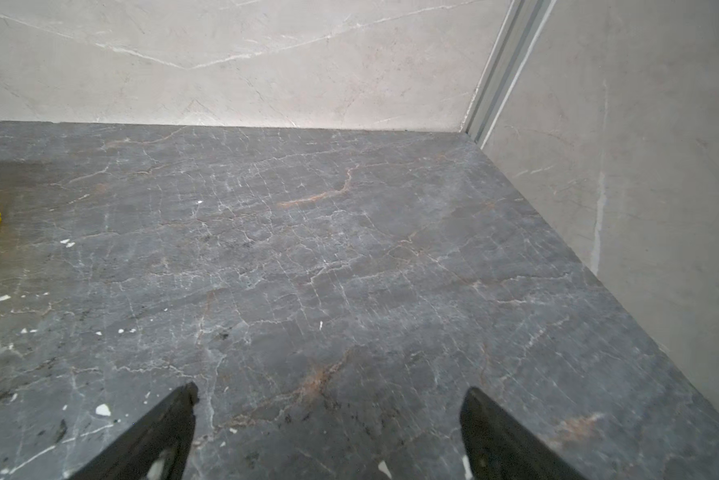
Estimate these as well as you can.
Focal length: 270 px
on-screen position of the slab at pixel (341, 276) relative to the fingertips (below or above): above
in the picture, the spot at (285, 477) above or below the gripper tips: below
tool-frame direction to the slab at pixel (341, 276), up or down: down
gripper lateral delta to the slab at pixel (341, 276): 1.2 centimetres right
